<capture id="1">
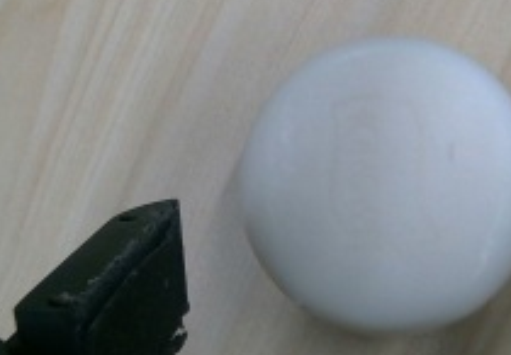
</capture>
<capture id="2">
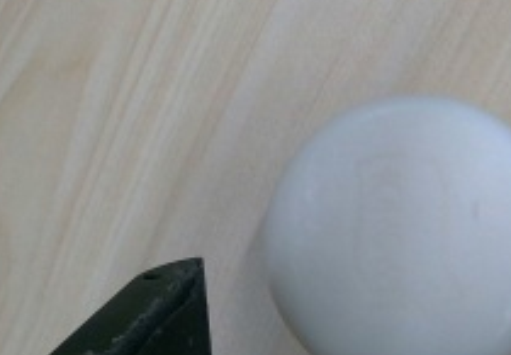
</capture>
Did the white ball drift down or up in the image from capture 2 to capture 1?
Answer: Up
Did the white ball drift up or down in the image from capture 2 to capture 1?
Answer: Up
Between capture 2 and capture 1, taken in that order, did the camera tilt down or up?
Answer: Down
